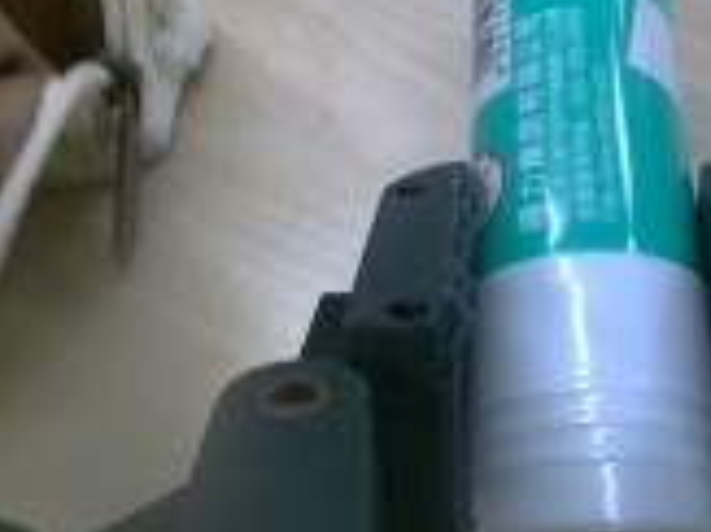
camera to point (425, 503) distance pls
About 7.9 centimeters from the camera.
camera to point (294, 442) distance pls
About 6.7 centimeters from the camera.
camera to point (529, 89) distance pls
About 10.0 centimeters from the camera.
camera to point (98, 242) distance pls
About 17.3 centimeters from the camera.
